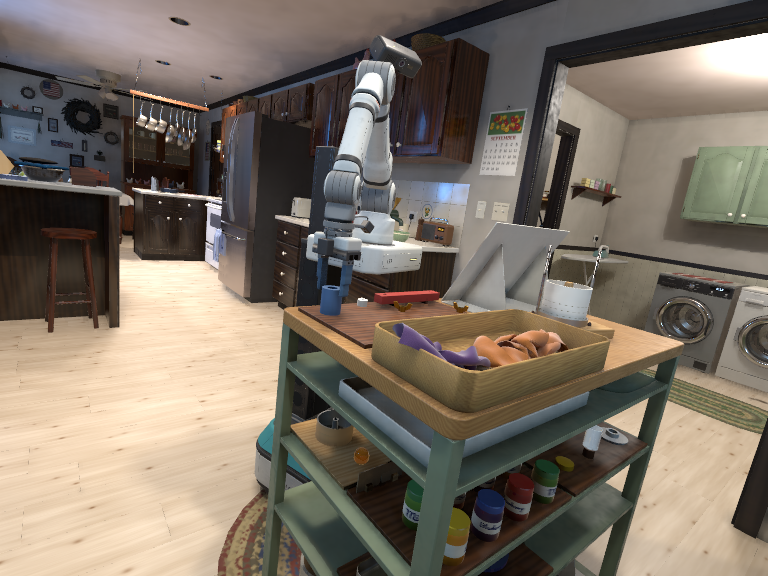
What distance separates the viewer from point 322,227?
4.832 feet

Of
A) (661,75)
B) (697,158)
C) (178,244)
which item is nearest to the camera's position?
(661,75)

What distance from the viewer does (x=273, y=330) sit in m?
3.429

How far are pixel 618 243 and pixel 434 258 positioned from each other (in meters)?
3.250

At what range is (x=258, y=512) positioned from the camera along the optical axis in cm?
148.5

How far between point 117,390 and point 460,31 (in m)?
3.140

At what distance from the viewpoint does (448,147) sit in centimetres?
265.3

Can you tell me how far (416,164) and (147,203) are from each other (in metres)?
3.897

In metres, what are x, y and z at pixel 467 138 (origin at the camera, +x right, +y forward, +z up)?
(0.561, 2.739, 1.004)

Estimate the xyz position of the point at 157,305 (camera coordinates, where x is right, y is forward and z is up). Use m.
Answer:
(-2.041, 3.677, -0.158)

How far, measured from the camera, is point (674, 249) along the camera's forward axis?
4.462m

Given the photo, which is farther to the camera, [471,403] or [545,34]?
[545,34]

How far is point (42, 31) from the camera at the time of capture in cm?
439.2

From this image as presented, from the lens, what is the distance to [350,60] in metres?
3.874

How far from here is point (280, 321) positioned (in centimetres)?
368.8

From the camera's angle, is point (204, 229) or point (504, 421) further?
point (204, 229)

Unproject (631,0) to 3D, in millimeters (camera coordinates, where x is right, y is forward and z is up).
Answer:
(1228, 2023, 1426)

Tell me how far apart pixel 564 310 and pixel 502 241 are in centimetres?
27.0

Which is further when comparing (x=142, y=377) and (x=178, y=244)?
(x=178, y=244)

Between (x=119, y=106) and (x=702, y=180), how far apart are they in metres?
8.657

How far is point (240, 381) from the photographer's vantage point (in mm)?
2463

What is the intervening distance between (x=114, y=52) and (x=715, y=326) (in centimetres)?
704.6

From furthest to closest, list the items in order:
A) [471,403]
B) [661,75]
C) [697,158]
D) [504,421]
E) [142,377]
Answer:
[697,158] > [661,75] > [142,377] > [504,421] > [471,403]
